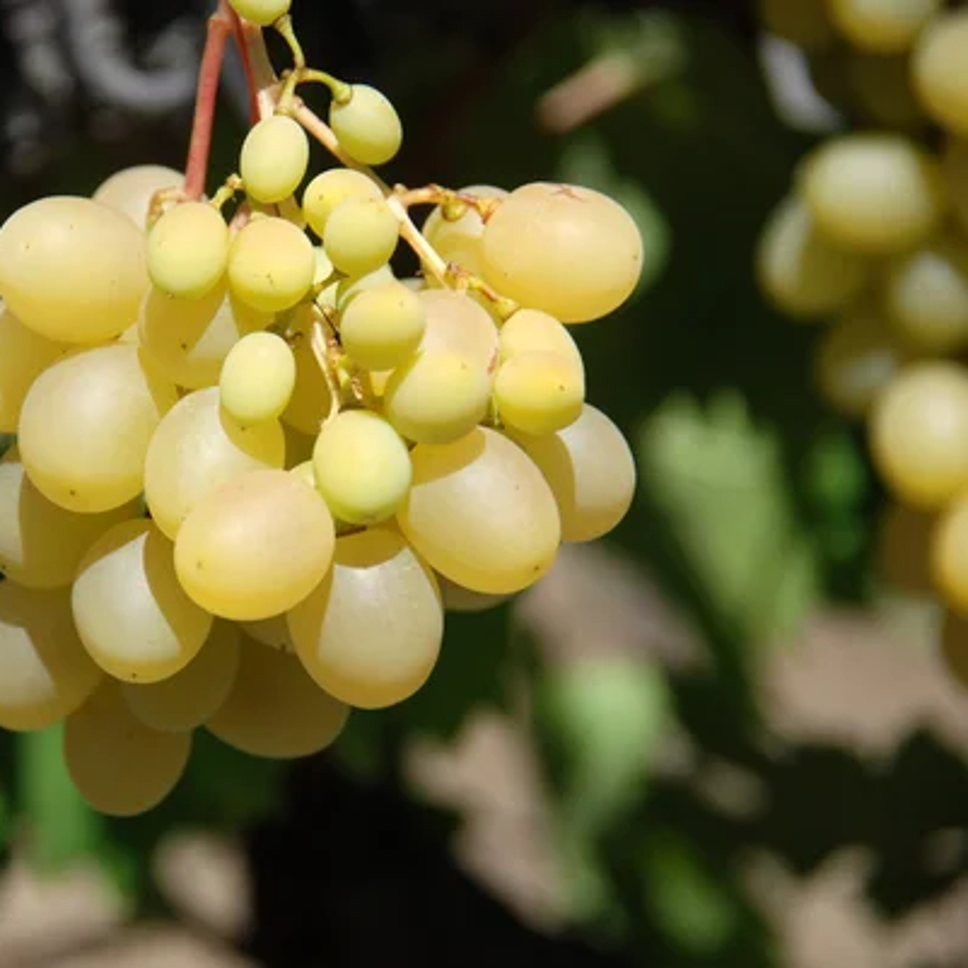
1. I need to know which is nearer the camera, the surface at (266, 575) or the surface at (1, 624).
the surface at (266, 575)
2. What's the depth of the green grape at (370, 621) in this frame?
30.3 cm
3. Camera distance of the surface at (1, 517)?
32.9 cm
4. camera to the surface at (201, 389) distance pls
31.5 cm
